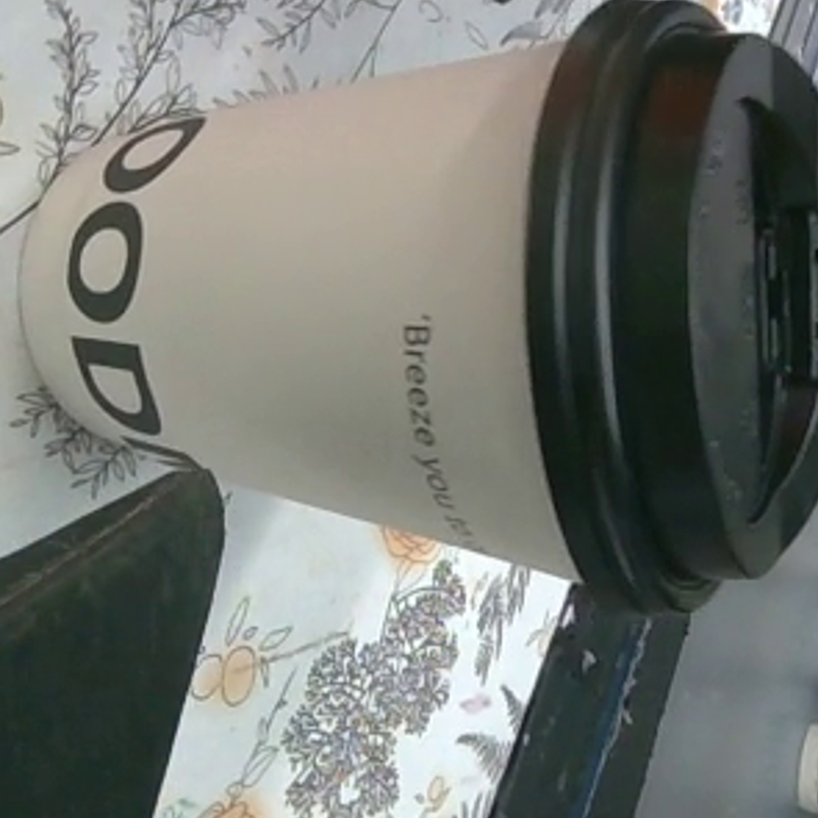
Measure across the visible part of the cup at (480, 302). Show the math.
Physical size ≈ 12.5 cm
Endpoints: (23, 297), (794, 307)
Size in pixels = sqrt((794 - 23)^2 + (307 - 297)^2) = 771 px
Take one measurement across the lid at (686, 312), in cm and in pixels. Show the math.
Physical size ≈ 8.0 cm
Endpoints: (686, 4), (686, 608)
Size in pixels = 608 - 4 = 604 px
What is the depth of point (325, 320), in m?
0.141
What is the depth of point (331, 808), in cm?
27.3
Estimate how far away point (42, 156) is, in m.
0.187
